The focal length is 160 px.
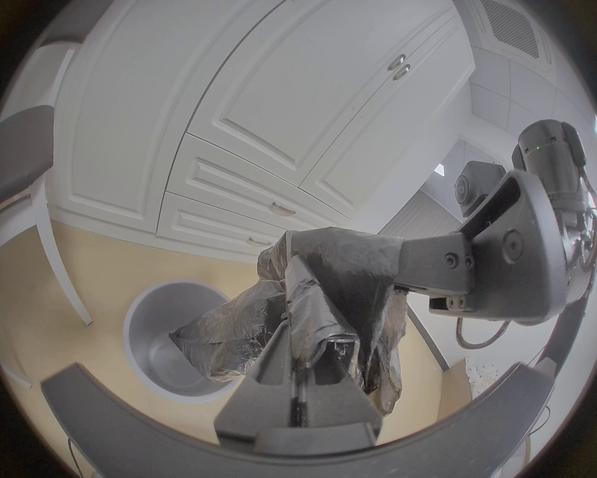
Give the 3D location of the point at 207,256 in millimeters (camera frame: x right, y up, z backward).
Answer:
(-388, -72, -635)

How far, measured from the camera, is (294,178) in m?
0.543

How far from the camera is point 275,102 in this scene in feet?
1.137

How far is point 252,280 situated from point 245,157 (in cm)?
52.5

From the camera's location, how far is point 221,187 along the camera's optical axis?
18.00 inches

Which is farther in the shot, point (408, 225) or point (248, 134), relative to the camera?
point (408, 225)

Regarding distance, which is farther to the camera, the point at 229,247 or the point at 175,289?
the point at 229,247

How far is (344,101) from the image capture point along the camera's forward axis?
0.397m

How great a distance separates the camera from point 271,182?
520 millimetres

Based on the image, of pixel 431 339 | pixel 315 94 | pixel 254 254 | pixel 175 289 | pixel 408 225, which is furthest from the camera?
pixel 408 225

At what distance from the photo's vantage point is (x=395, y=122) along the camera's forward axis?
1.644ft

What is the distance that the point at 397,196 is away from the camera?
1.809m

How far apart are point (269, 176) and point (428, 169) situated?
7.618 ft

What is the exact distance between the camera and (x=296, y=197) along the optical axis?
0.602 meters

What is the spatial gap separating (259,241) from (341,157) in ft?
1.564

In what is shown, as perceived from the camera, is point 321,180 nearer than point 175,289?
No

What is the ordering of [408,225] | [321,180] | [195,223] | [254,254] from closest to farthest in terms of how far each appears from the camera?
[195,223] < [321,180] < [254,254] < [408,225]

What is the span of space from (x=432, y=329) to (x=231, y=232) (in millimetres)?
2256

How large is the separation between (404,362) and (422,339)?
751 millimetres

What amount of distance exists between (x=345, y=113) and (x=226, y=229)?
1.907 feet

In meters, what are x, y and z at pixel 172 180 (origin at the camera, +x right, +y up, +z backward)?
(-0.359, 0.168, -0.375)

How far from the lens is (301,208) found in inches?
25.68

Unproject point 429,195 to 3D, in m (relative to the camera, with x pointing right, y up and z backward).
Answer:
(4.905, 1.626, -4.822)
